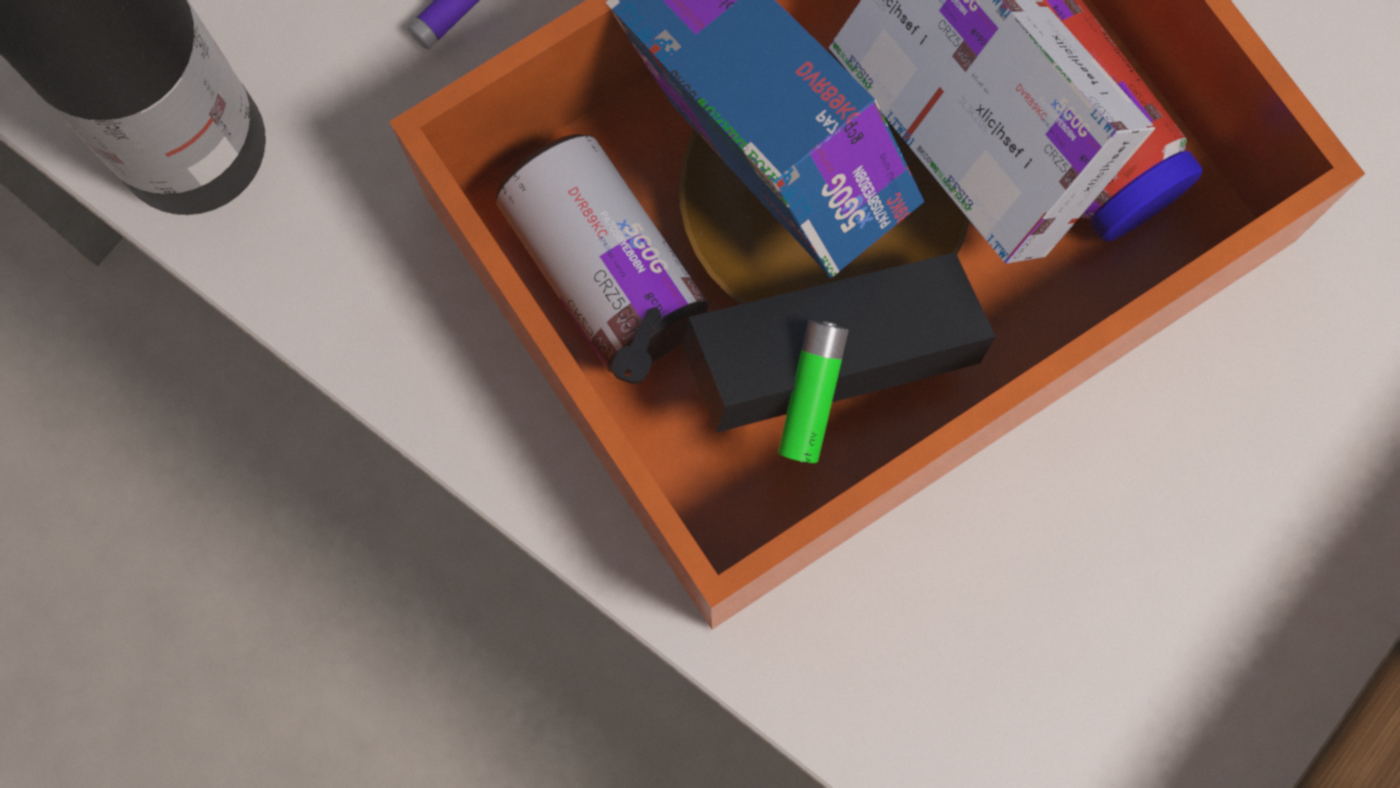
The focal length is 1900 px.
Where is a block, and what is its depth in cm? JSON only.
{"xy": [879, 348], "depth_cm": 98.3}
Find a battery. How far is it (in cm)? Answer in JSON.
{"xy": [813, 391], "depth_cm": 95.9}
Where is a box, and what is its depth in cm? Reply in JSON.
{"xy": [778, 118], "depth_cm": 92.0}
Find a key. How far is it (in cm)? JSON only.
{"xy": [636, 352], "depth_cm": 99.3}
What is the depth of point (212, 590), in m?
1.751
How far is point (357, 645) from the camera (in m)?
1.740
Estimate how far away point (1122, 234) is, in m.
1.069
